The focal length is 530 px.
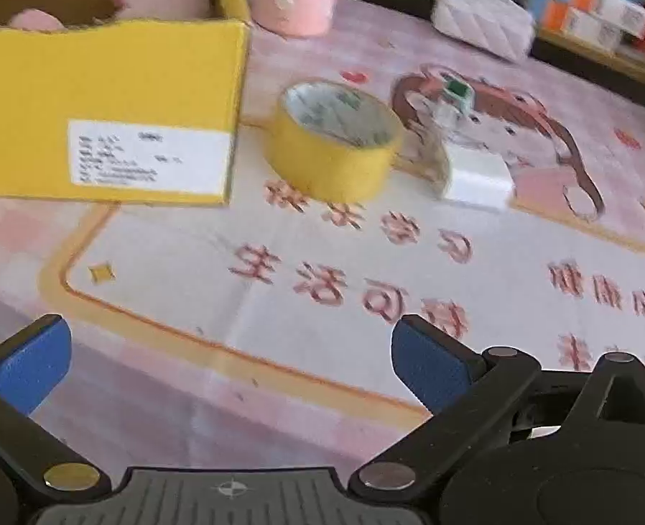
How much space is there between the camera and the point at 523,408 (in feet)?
0.29

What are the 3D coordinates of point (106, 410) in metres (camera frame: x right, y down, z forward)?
(-0.108, 0.079, 0.254)

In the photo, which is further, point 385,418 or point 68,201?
point 68,201

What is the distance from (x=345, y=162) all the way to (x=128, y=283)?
0.483 feet

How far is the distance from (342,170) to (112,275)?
0.15 metres

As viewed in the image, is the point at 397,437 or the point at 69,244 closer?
the point at 397,437

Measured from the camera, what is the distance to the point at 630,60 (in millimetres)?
630

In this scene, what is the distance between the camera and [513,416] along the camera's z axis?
84mm

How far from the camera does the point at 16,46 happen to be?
20.9 centimetres

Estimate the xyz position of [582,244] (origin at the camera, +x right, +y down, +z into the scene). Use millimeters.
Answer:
(197, -8, 369)

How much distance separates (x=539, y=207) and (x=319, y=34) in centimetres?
29.0

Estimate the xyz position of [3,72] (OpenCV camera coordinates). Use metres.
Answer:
(-0.155, -0.091, 0.217)

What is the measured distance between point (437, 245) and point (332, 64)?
239mm

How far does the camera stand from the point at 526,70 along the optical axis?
593 millimetres

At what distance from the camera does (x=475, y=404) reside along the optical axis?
0.08m

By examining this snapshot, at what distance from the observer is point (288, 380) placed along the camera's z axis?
244 mm

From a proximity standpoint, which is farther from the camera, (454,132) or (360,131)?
(454,132)

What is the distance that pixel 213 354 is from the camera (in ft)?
0.80

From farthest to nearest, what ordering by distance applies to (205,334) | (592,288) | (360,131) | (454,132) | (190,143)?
1. (454,132)
2. (360,131)
3. (592,288)
4. (190,143)
5. (205,334)

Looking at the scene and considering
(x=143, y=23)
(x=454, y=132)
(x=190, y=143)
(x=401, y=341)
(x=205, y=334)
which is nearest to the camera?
(x=401, y=341)

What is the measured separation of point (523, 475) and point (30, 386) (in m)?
0.10

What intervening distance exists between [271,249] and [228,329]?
0.199 feet

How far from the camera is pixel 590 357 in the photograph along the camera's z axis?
0.29m
